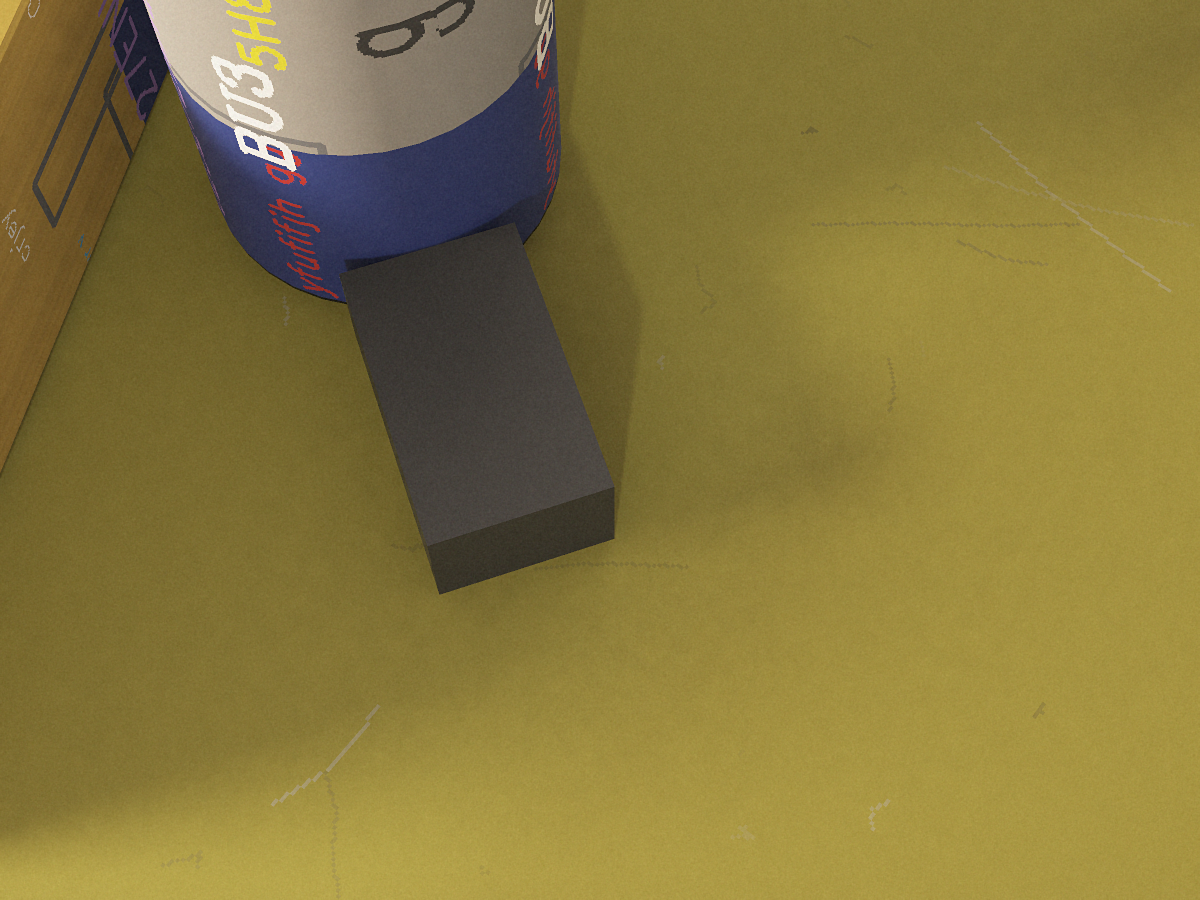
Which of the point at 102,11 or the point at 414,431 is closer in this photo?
the point at 414,431

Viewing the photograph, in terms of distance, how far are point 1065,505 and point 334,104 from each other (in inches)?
5.63

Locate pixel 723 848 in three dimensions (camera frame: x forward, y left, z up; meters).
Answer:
(0.290, -0.020, -0.064)

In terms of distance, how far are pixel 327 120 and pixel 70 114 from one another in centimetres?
6.3

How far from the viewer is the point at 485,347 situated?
0.30 metres

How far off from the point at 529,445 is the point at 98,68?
106 mm

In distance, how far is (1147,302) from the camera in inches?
13.07

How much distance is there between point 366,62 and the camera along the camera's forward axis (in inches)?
10.38

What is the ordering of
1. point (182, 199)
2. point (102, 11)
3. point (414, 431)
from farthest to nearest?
point (182, 199) → point (102, 11) → point (414, 431)

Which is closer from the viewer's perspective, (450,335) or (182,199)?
(450,335)

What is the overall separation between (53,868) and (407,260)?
116 millimetres

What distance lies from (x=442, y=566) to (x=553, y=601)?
2.2 cm

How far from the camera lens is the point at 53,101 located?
306 mm

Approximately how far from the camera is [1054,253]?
337 mm

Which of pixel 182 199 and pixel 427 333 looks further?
pixel 182 199

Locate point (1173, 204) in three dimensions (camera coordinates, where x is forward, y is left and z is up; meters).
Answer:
(0.341, -0.109, 0.047)

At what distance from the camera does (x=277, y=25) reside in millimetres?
256

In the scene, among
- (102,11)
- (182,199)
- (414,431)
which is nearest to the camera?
(414,431)

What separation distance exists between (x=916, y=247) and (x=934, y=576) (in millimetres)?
66

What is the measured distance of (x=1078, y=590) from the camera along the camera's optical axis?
0.31m

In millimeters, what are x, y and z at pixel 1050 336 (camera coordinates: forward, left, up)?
(329, -82, 21)

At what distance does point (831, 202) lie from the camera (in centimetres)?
34.2

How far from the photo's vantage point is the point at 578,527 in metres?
0.30
